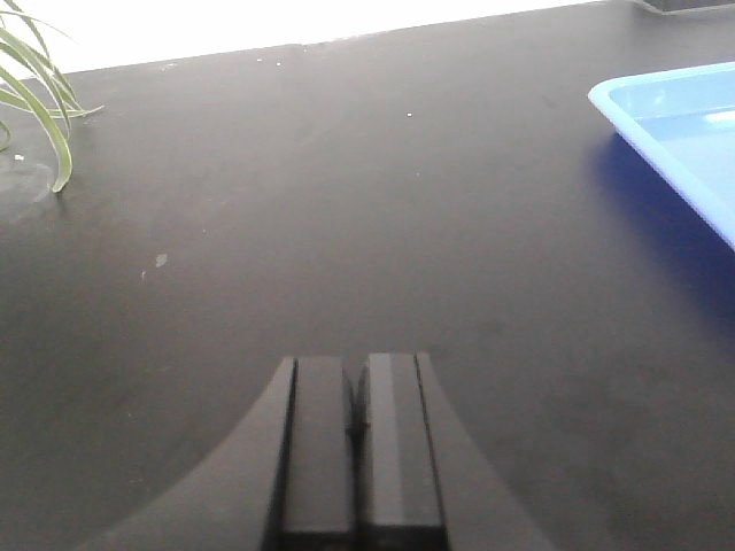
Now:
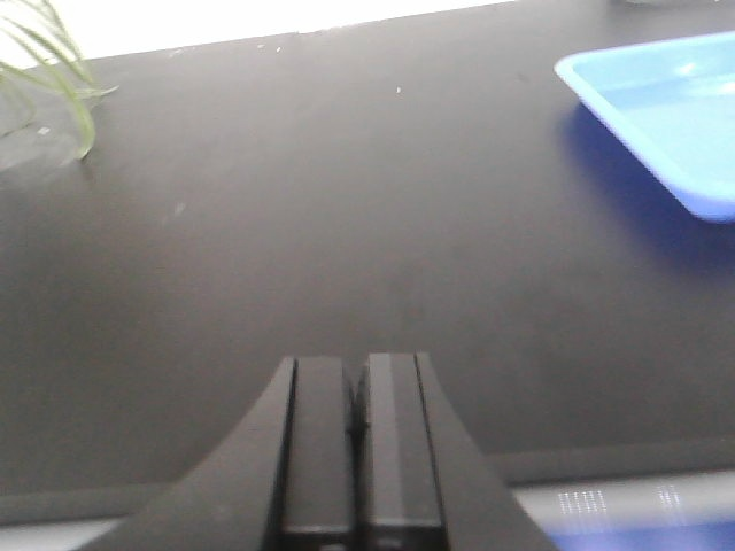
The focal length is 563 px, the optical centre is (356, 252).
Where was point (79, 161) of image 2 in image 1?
[55, 195]
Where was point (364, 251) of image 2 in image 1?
[377, 322]
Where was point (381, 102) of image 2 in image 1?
[392, 129]
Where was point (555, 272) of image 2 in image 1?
[609, 360]
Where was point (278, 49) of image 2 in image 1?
[278, 64]
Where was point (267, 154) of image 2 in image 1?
[264, 190]
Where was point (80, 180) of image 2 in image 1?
[56, 219]
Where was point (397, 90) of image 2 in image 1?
[408, 115]
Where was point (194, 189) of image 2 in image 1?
[182, 234]
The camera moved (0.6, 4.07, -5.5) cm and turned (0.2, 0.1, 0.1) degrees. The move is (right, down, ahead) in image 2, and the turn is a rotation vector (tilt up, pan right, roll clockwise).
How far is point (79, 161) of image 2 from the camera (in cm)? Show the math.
Match in image 1: (55, 195)
Lens distortion: small
Without the rotation = (55, 195) rotated by (-0.2, -0.1, -0.1) degrees = (54, 197)
Disparity in y = 197 − 161 = 36 px
Pixels from centre = 197 − 252 = -55 px
Depth = (focal length × move down − pixels from centre × move ahead) / disparity = (563 × 4.07 − (-55) × (-5.5)) / 36 = (2291.41 − 302.5) / 36 = 1988.91 / 36 = 55.2 cm
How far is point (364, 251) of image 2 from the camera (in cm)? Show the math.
Match in image 1: (377, 322)
Lens distortion: small
Without the rotation = (377, 322) rotated by (-0.2, -0.1, -0.1) degrees = (376, 324)
Disparity in y = 324 − 251 = 73 px
Pixels from centre = 324 − 252 = 72 px
Depth = (focal length × move down − pixels from centre × move ahead) / disparity = (563 × 4.07 − 72 × (-5.5)) / 73 = (2291.41 − (-396)) / 73 = 2687.41 / 73 = 36.8 cm
